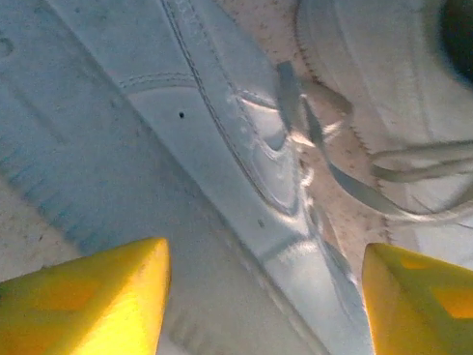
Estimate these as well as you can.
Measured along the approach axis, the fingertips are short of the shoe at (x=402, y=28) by 11 centimeters.
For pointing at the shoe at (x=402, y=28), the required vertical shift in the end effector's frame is up.
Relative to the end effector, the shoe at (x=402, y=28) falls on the right.
